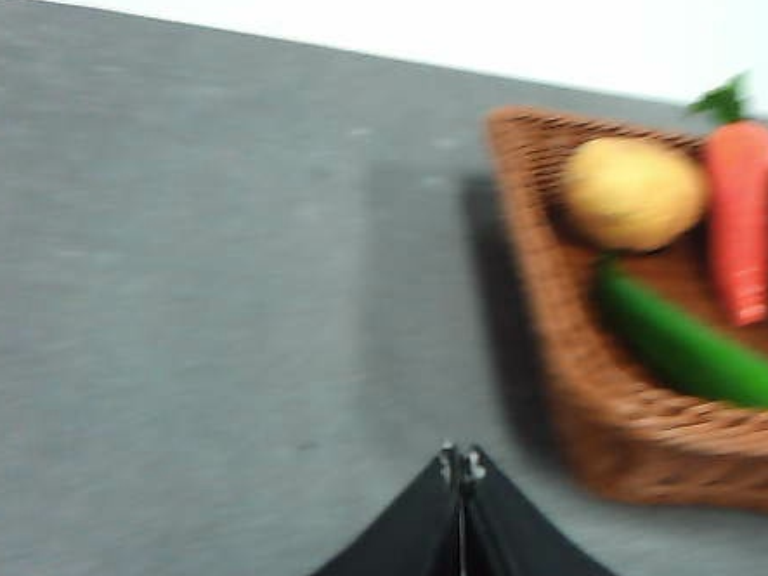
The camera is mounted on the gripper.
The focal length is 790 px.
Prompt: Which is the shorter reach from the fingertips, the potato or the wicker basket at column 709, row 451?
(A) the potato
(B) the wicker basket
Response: (B) the wicker basket

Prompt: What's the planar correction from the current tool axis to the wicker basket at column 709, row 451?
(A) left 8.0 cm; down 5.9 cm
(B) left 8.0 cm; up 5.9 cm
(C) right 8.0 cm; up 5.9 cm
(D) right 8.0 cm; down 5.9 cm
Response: (D) right 8.0 cm; down 5.9 cm

